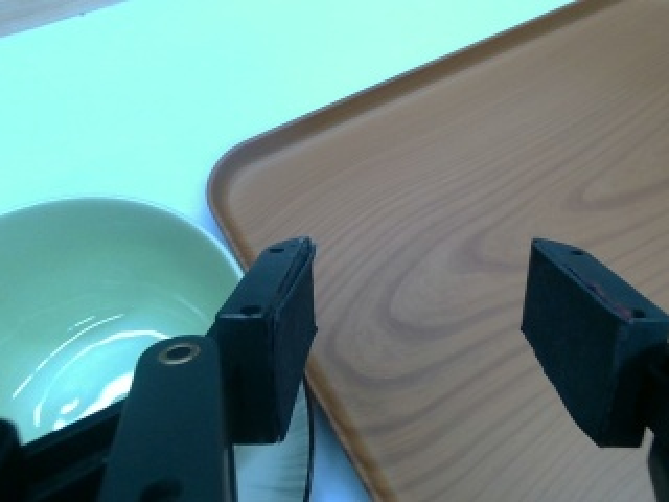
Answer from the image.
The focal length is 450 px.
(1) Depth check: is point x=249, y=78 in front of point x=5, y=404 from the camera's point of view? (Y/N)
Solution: N
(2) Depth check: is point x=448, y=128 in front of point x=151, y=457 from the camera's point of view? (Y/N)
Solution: N
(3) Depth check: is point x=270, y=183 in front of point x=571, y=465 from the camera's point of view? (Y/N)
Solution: N
